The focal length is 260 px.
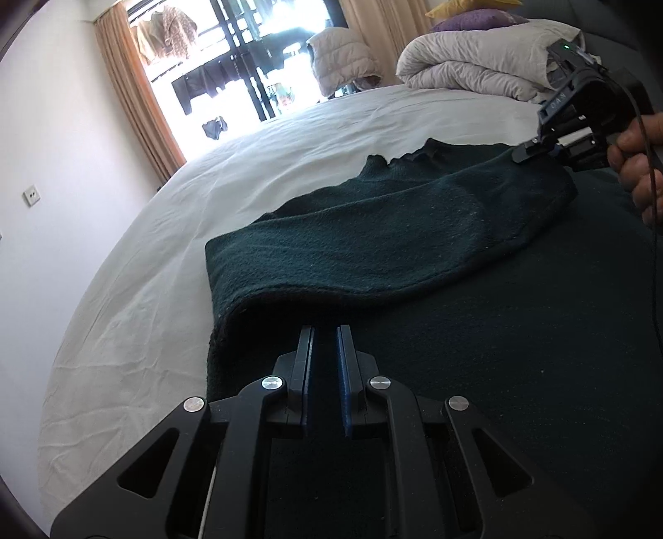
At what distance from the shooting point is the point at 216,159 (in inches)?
28.35

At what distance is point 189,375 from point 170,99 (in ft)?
11.816

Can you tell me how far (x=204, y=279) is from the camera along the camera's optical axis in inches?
9.26

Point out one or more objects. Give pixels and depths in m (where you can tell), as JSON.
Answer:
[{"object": "window", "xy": [248, 62]}, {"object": "white bed sheet", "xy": [137, 331], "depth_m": 0.206}, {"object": "sleeve", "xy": [394, 236], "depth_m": 0.186}, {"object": "bunched duvet", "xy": [476, 70], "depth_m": 0.657}, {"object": "dark green sweater", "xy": [476, 331], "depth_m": 0.115}]

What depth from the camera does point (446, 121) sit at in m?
0.427

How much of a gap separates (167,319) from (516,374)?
0.269 m

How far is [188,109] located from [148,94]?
1438 millimetres

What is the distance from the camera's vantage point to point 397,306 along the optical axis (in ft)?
0.472

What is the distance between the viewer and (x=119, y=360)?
18.1 centimetres

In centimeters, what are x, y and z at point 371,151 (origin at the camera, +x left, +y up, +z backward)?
(-7.3, 18.0, -36.9)

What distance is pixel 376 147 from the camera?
1.244 ft

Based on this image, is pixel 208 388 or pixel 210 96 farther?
pixel 210 96

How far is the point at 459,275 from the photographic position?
145 mm

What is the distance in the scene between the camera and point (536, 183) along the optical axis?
0.176 meters

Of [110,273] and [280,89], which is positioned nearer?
[110,273]

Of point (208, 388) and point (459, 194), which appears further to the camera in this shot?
point (459, 194)

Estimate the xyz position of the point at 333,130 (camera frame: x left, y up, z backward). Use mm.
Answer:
(-21, 324, -551)

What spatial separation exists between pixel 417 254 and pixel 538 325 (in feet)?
0.311
